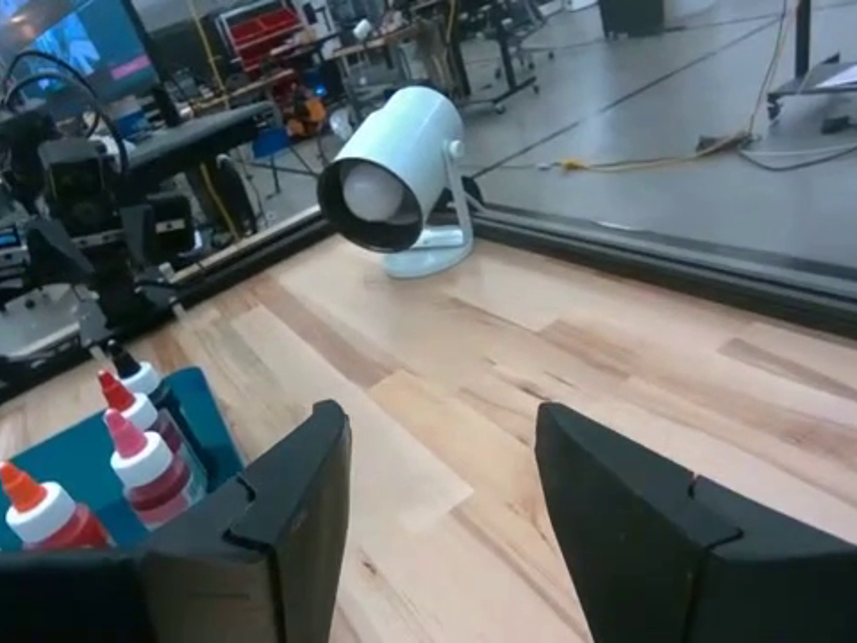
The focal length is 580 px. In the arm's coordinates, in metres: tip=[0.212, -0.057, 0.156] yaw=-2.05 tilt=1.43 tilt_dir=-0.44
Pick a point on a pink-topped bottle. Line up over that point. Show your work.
Pink-topped bottle: at (156, 474)
Where the gripper would land: below the picture
Gap right in the picture ~ -0.164 m
Gap up in the picture ~ 0.133 m
Picture right, in the arm's axes = (cos(yaw), sin(yaw)) = (cos(-2.05), sin(-2.05)) = (-0.461, -0.887)
Picture up, in the arm's axes = (-sin(yaw), cos(yaw)) = (0.887, -0.461)
Move = gap right * picture right + gap up * picture up = -0.164 * (-0.461, -0.887) + 0.133 * (0.887, -0.461) = (0.194, 0.084) m
Goal = tip + move = (0.212, -0.057) + (0.194, 0.084) = (0.406, 0.027) m
Length of the move = sqrt(0.194**2 + 0.084**2) = 0.211 m
Lined up to begin with (within 0.02 m)? 0.211 >= 0.02, so no
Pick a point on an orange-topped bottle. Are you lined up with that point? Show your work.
Orange-topped bottle: at (56, 524)
Where the gripper would land: below the picture
Gap right in the picture ~ -0.206 m
Gap up in the picture ~ 0.108 m
Picture right, in the arm's axes = (cos(yaw), sin(yaw)) = (cos(-2.05), sin(-2.05)) = (-0.461, -0.887)
Picture up, in the arm's axes = (-sin(yaw), cos(yaw)) = (0.887, -0.461)
Move = gap right * picture right + gap up * picture up = -0.206 * (-0.461, -0.887) + 0.108 * (0.887, -0.461) = (0.191, 0.133) m
Goal = tip + move = (0.212, -0.057) + (0.191, 0.133) = (0.403, 0.076) m
Length of the move = sqrt(0.191**2 + 0.133**2) = 0.233 m
Lined up (within 0.02 m)? 0.233 >= 0.02, so no
